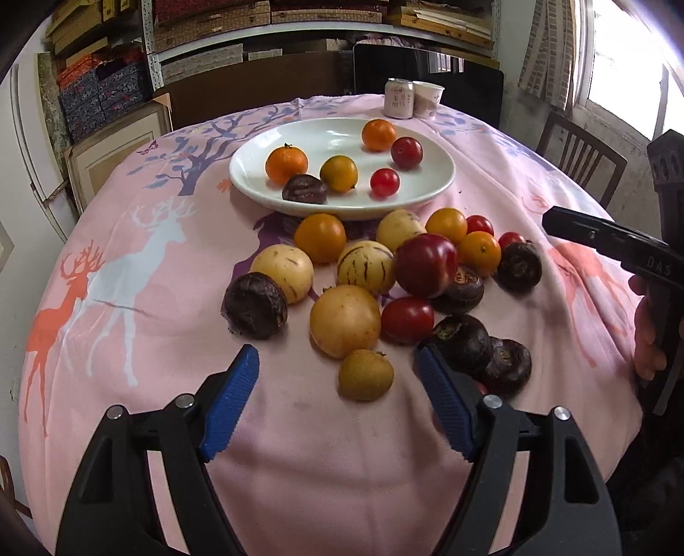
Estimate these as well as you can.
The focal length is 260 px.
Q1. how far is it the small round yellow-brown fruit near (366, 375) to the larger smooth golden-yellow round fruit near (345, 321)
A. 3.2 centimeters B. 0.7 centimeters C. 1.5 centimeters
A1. A. 3.2 centimeters

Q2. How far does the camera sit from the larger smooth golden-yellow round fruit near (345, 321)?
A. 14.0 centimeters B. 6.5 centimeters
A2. A. 14.0 centimeters

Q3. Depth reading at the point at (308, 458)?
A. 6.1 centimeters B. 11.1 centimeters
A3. B. 11.1 centimeters

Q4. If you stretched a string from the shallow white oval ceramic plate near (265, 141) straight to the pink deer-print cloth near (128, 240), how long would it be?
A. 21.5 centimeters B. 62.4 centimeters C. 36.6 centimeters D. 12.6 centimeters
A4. A. 21.5 centimeters

